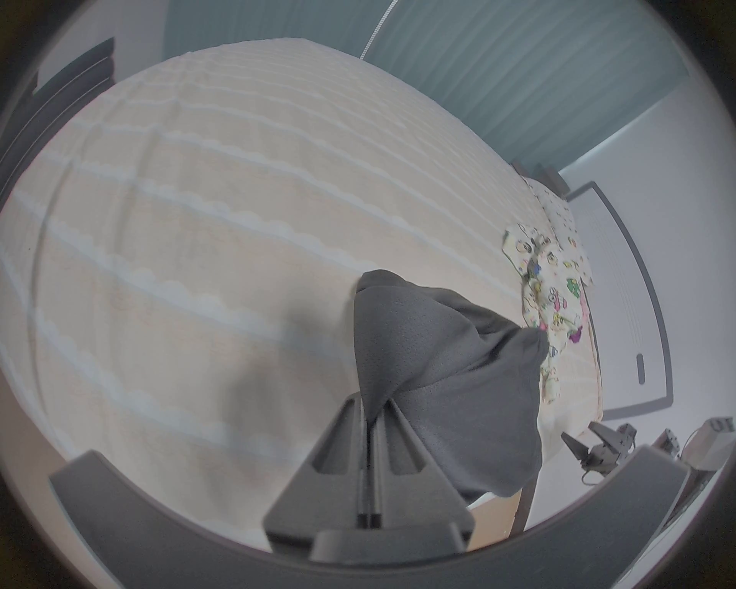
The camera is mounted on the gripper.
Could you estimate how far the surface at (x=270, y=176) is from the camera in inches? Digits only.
6.5

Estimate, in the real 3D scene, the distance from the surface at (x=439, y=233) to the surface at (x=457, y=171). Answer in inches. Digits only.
10.3

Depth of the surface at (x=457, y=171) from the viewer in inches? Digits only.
15.1

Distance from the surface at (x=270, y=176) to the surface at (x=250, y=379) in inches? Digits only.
7.0

